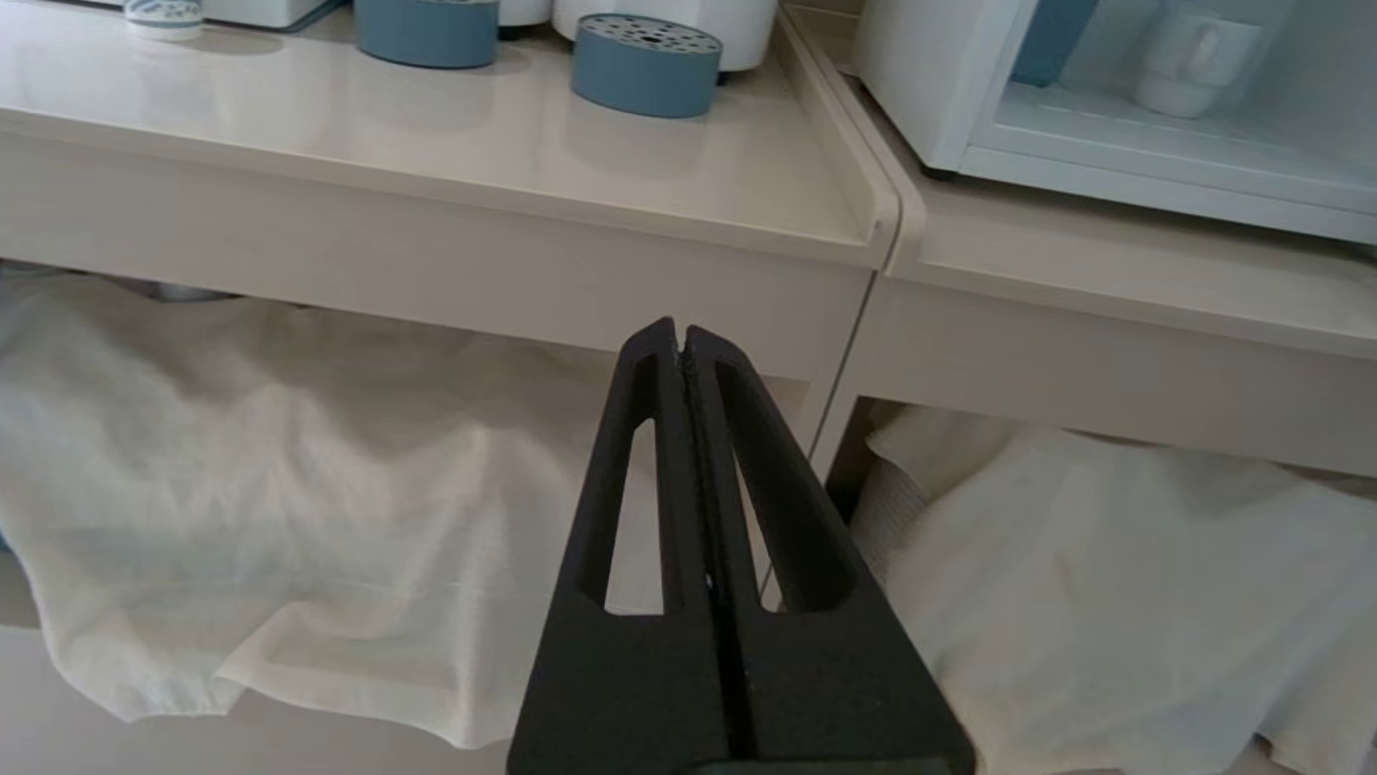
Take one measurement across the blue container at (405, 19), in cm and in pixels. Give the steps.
Real span ~ 11.3 cm
Edge pixels: (355, 18), (497, 23)
Span in pixels = sqrt((497 - 355)**2 + (23 - 18)**2) = 142 px
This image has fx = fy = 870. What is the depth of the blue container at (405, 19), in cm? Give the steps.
Distance from the camera = focal length * real span / span in pixels = 870 * 11.3 / 142 = 69.2 cm
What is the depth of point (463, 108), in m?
0.624
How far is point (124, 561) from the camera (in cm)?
79.9
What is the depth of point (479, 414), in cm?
77.3
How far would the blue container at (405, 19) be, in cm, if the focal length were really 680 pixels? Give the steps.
Distance from the camera = focal length * real span / span in pixels = 680 * 11.3 / 142 = 54.1 cm
